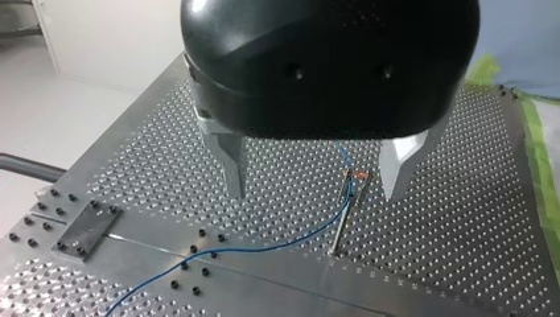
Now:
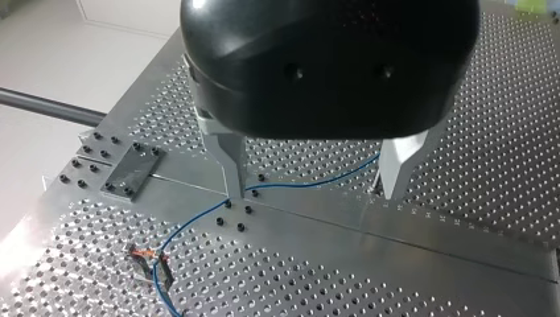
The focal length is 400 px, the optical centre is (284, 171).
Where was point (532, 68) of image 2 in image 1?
[484, 136]
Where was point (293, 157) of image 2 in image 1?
[255, 218]
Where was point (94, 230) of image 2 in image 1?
[40, 292]
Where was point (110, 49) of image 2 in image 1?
[81, 102]
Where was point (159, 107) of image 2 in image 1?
[121, 165]
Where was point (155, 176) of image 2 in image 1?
[110, 236]
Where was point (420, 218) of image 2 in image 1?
[380, 282]
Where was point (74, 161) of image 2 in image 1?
[27, 219]
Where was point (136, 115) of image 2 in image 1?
[97, 172]
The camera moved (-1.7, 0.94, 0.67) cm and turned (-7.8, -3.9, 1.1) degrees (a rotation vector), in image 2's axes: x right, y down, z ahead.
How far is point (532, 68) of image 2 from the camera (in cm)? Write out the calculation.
Match in image 1: (484, 136)
Lens distortion: small
With the camera's turn undone = (484, 136) rotated by (7.8, 3.9, -1.1) degrees = (523, 73)
Parallax in x = 523 - 532 = -9 px, too small to triangulate
Estimated depth ≈ 79.8 cm
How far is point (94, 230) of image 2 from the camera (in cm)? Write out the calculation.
Match in image 1: (40, 292)
Lens distortion: small
With the camera's turn undone = (40, 292) rotated by (7.8, 3.9, -1.1) degrees = (84, 235)
Parallax in x = 84 - 94 = -10 px
Pixels from centre = 84 - 284 = -200 px
Depth = (focal length × move right - pixels from centre × move ahead) / parallax = (400 × (-1.7) - (-200) × 0.67) / (-10) = (-680 - (-134)) / (-10) = -546 / (-10) = 54.6 cm
